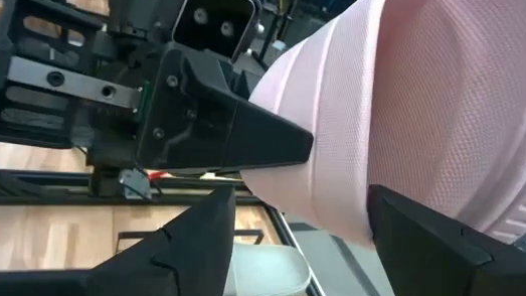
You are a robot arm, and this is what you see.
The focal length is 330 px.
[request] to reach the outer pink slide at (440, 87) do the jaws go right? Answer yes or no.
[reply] yes
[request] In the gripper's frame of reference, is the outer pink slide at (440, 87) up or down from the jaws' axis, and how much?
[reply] 3.1cm up.
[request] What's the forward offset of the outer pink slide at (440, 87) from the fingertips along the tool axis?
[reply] 3.0cm forward.
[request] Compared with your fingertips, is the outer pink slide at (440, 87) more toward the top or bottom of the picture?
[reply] Top.
